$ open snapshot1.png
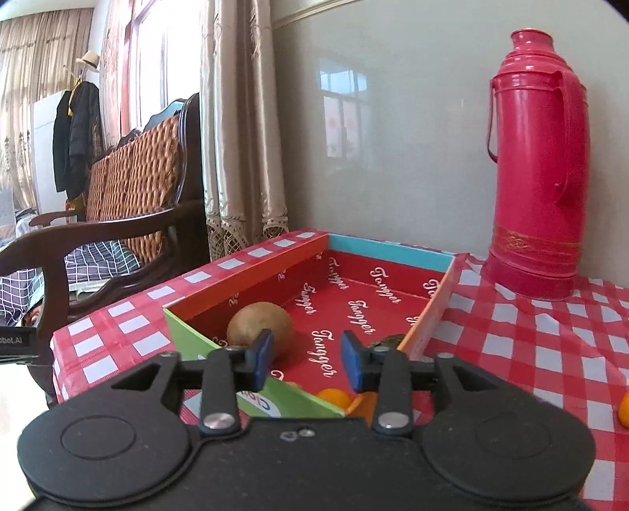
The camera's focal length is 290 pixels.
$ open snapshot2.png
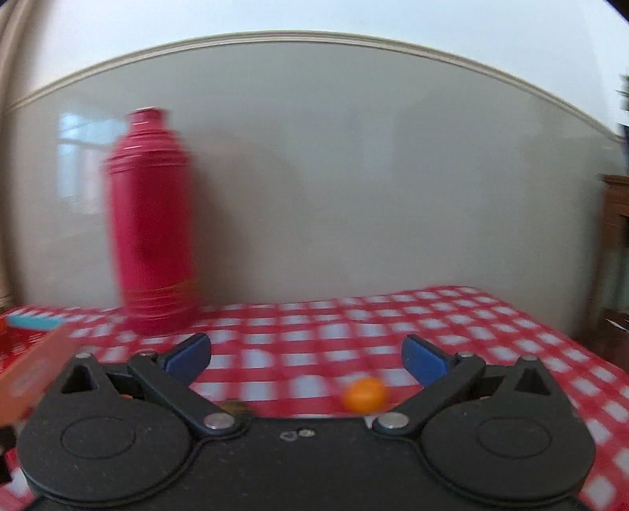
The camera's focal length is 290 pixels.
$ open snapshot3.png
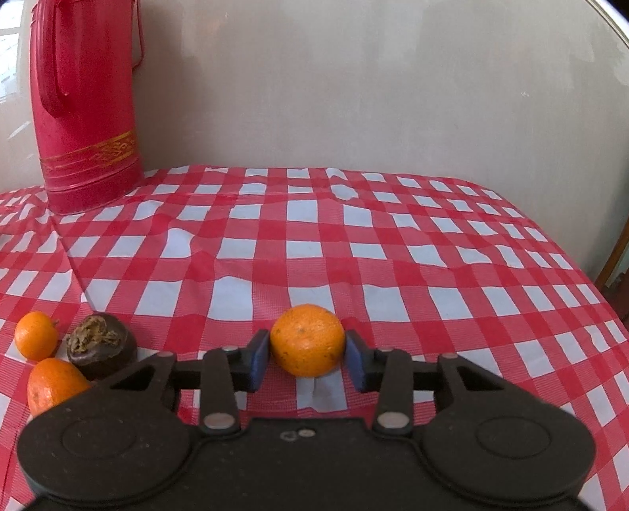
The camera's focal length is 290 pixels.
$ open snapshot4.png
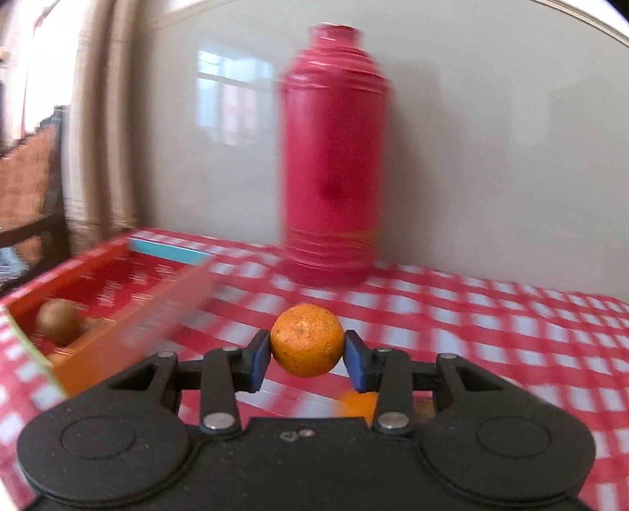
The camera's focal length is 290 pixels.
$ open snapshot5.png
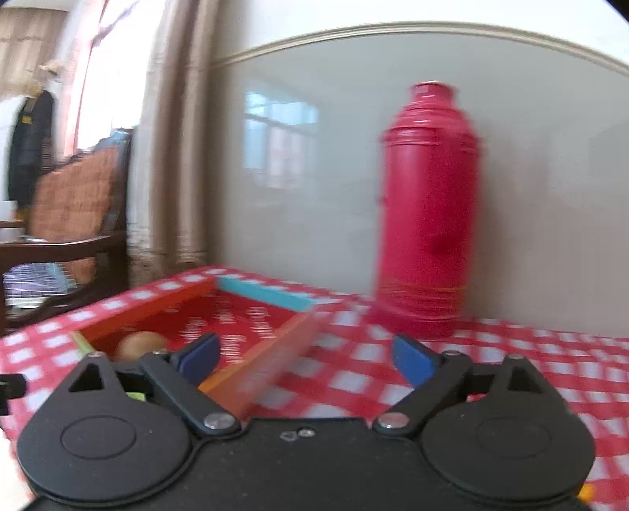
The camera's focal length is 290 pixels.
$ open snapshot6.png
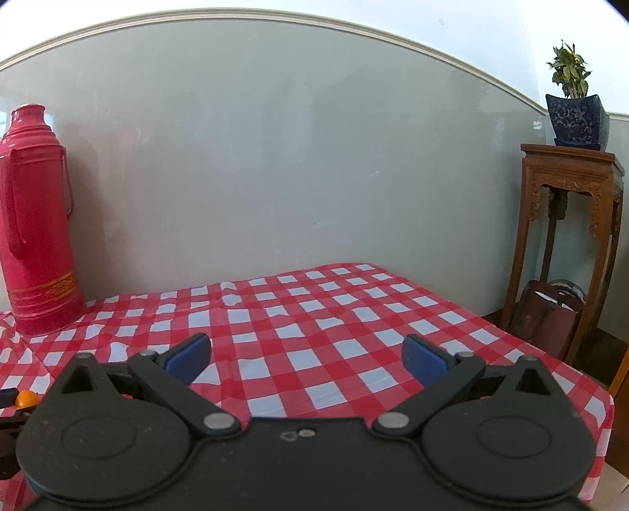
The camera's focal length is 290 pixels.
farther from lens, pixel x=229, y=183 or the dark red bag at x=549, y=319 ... the dark red bag at x=549, y=319
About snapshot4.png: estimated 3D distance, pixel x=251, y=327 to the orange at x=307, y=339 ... 21 centimeters
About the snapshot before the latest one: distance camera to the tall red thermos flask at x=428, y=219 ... 34 centimeters
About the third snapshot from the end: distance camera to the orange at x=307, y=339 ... 12 centimeters
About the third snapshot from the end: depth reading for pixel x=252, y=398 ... 22 centimeters
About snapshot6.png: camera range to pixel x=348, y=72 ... 54 centimeters
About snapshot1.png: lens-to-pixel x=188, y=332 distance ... 18 centimeters
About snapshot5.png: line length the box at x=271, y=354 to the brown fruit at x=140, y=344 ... 13 centimeters
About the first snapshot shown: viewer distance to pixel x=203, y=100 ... 59 centimeters
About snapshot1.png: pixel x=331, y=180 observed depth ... 63 centimeters
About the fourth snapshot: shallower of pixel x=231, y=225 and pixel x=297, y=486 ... pixel x=297, y=486
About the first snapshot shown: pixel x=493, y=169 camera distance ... 42 centimeters
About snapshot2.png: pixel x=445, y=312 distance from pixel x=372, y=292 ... 16 centimeters
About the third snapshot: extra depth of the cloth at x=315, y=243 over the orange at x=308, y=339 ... 13 centimeters
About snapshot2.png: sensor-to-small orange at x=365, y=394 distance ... 25 centimeters
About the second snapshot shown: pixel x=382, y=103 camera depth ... 53 centimeters
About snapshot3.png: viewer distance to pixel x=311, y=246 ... 25 centimeters
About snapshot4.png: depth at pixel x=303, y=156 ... 34 centimeters
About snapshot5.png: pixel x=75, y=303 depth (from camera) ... 60 centimeters
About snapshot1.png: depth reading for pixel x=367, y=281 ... 36 centimeters
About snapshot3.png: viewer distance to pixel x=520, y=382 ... 15 centimeters
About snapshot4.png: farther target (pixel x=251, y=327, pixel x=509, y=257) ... pixel x=509, y=257
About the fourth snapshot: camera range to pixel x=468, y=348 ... 27 centimeters
